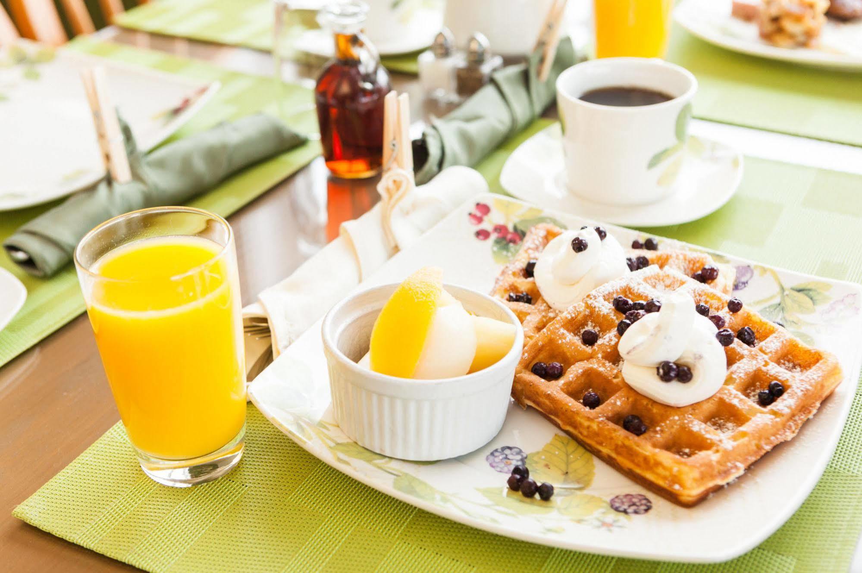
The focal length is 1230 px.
Length of the white saucer at x=674, y=209?
Answer: The object referred to as the white saucer at x=674, y=209 is roughly 143 millimeters long.
The glass of orange juice at x=170, y=336: how wide?
Answer: The estimated width of the glass of orange juice at x=170, y=336 is 61 millimeters.
What's the grasp width for the white ramekin?
Answer: Edge to edge, the white ramekin spans 79 millimeters.
I'd like to know the distance between the glass of orange juice at x=170, y=336 and the white ramekin at x=414, y=400.
Answer: Going straight from the glass of orange juice at x=170, y=336 to the white ramekin at x=414, y=400 covers 104 millimeters.
